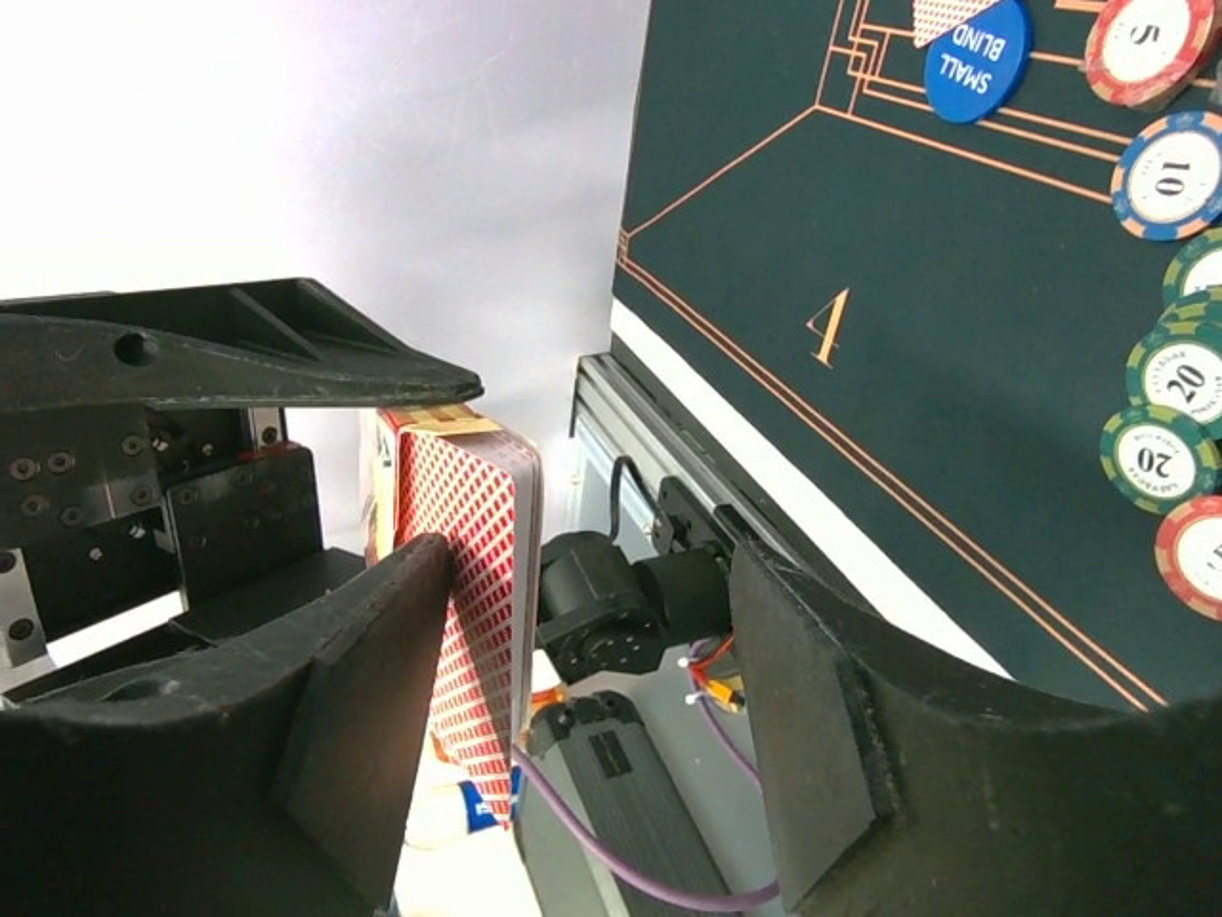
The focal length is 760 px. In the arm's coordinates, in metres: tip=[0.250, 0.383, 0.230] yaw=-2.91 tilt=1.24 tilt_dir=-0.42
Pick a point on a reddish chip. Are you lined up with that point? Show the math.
Reddish chip: pixel (1190, 533)
Going straight down, the gripper lands at: (592, 550)
Gap right in the image: about -0.003 m
Gap up in the image: about -0.028 m (measured in the arm's xy plane; from this camera angle, the point appears above the landing spot)
Image right, in the arm's axes = (cos(yaw), sin(yaw)) = (cos(-2.91), sin(-2.91)) = (-0.973, -0.230)
Image up, in the arm's axes = (-sin(yaw), cos(yaw)) = (0.230, -0.973)
Move = gap right * image right + gap up * image up = -0.003 * (-0.973, -0.230) + (-0.028) * (0.230, -0.973) = (-0.004, 0.028) m
New position = tip + move = (0.250, 0.383) + (-0.004, 0.028) = (0.246, 0.411) m
Distance to move = sqrt((-0.004)^2 + 0.028^2) = 0.028 m
Lined up (within 0.02 m)? 0.028 >= 0.02, so no
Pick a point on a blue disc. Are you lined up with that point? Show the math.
Blue disc: pixel (978, 62)
Going straight down, the gripper lands at: (592, 550)
Gap right in the image: about -0.117 m (measured in the arm's xy plane; from this camera angle, the point appears right of the landing spot)
Gap up in the image: about 0.133 m
Image right, in the arm's axes = (cos(yaw), sin(yaw)) = (cos(-2.91), sin(-2.91)) = (-0.973, -0.230)
Image up, in the arm's axes = (-sin(yaw), cos(yaw)) = (0.230, -0.973)
Move = gap right * image right + gap up * image up = -0.117 * (-0.973, -0.230) + 0.133 * (0.230, -0.973) = (0.144, -0.102) m
New position = tip + move = (0.250, 0.383) + (0.144, -0.102) = (0.394, 0.281) m
Distance to move = sqrt(0.144^2 + (-0.102)^2) = 0.176 m
Lined up (within 0.02 m)? 0.176 >= 0.02, so no
